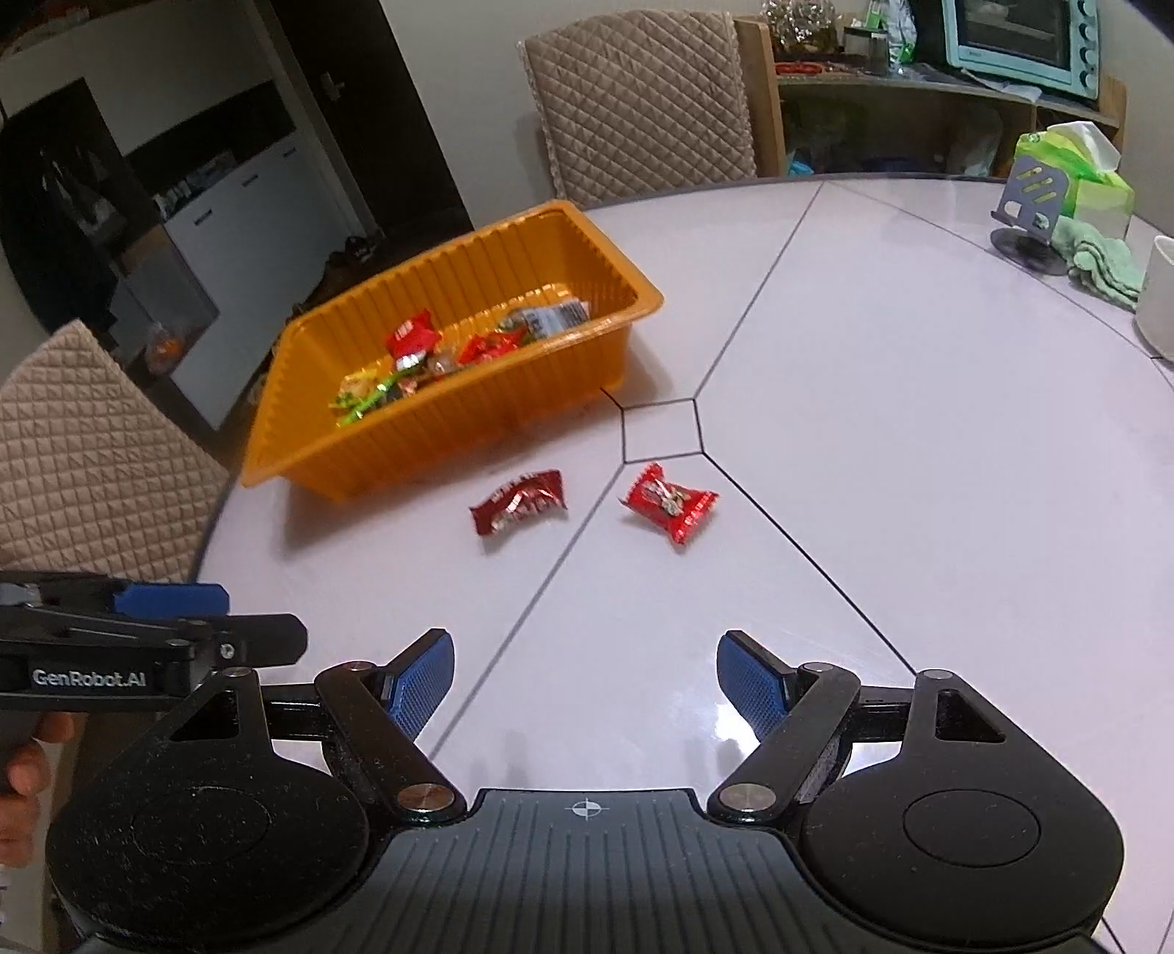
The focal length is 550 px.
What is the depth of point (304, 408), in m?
0.38
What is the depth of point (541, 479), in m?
0.30
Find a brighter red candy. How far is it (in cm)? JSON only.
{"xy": [670, 503], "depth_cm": 26.6}
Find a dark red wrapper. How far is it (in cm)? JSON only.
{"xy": [519, 503], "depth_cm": 29.3}
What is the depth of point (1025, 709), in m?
0.17
